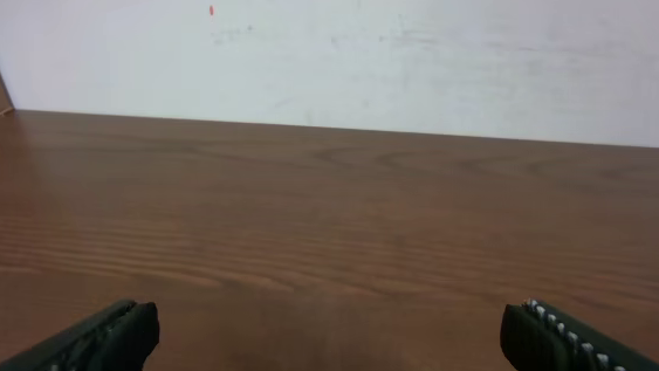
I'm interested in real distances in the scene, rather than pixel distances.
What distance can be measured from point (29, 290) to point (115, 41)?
40.8 centimetres

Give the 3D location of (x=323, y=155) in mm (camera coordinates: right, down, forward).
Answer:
(-8, -43, 537)

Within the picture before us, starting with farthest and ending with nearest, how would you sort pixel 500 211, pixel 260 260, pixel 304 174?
pixel 304 174 > pixel 500 211 > pixel 260 260

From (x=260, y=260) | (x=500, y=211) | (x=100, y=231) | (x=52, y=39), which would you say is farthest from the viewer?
(x=52, y=39)

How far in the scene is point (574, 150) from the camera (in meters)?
0.578

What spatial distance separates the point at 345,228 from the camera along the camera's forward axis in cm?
39.5

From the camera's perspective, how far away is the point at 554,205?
1.459 ft

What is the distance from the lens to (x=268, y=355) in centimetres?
26.9

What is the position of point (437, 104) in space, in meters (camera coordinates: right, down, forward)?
(0.167, -0.125, 0.588)

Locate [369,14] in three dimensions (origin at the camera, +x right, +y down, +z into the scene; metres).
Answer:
(0.056, -0.239, 0.531)

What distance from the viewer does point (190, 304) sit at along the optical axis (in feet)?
1.000

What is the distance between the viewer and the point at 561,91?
567mm

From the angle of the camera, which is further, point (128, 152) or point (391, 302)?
point (128, 152)

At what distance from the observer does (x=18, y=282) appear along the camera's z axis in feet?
1.047

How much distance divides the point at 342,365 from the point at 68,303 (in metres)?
0.222

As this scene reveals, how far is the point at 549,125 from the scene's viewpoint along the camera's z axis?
59.4cm

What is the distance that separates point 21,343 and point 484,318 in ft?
1.128

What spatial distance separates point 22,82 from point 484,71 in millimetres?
726

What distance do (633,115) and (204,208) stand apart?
0.644 metres

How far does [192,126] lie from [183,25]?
0.149 m

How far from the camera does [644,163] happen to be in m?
0.551

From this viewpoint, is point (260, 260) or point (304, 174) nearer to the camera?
point (260, 260)

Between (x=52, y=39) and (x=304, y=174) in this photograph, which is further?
(x=52, y=39)
